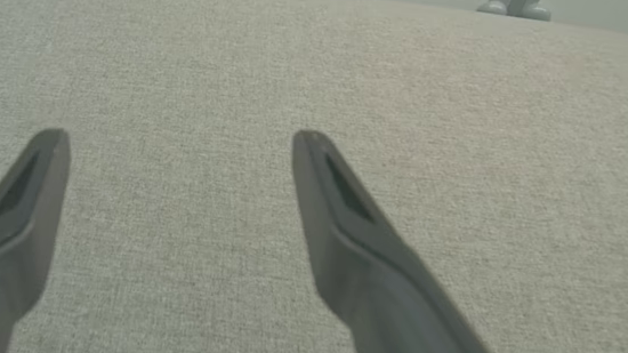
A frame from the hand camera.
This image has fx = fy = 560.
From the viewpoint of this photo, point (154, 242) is 242 mm away.
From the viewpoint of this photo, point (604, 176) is 341 mm away.
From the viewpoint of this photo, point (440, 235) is 284 mm away.
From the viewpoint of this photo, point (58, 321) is 207 mm away.
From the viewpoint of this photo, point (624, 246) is 307 mm away.
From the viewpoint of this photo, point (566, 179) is 332 mm away.
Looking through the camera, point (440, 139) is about 333 mm away.
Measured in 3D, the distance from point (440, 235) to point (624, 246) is 90 mm.
